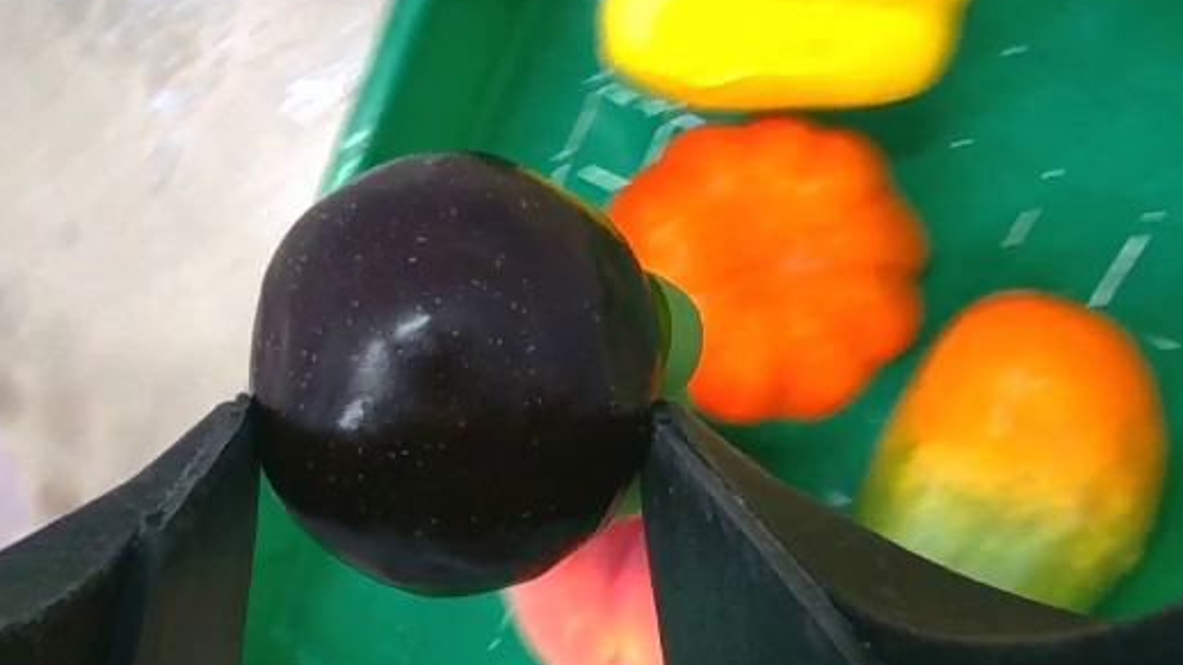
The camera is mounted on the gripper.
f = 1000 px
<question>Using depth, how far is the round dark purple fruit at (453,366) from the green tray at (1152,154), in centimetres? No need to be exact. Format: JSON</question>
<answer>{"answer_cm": 22}</answer>
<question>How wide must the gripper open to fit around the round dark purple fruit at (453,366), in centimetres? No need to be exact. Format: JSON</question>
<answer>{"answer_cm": 6}</answer>
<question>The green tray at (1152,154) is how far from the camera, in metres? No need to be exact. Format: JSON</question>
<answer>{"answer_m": 0.25}</answer>
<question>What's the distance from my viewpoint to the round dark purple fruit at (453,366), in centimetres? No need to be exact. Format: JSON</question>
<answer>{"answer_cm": 12}</answer>
